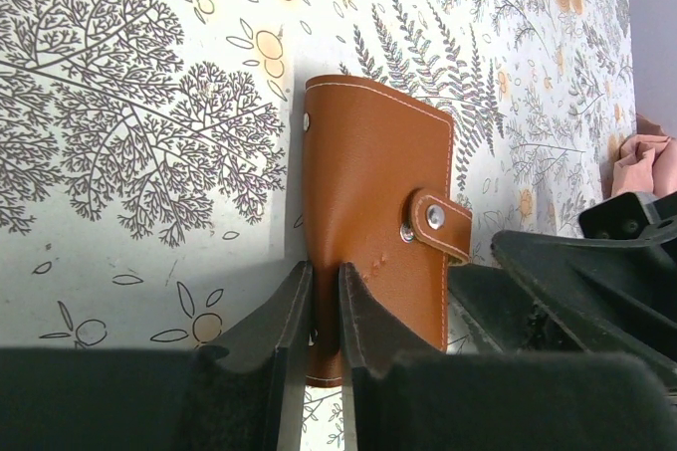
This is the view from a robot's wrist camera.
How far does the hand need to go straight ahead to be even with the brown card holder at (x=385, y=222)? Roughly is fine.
Still 2 cm.
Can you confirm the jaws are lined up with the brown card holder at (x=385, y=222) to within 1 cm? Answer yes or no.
No.
